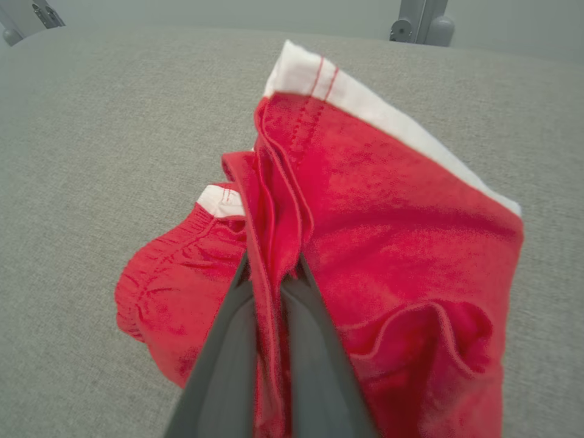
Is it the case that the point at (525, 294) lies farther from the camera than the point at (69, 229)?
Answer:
No
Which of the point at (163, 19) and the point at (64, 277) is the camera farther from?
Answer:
Looks like the point at (163, 19).
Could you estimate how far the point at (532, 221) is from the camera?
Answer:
About 7.2 inches.
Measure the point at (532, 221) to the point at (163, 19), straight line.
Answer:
My estimate is 30.0 inches.
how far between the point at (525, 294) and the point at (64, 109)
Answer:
They're about 15.8 inches apart.
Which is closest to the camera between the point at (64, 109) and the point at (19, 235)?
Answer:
The point at (19, 235), it seems.
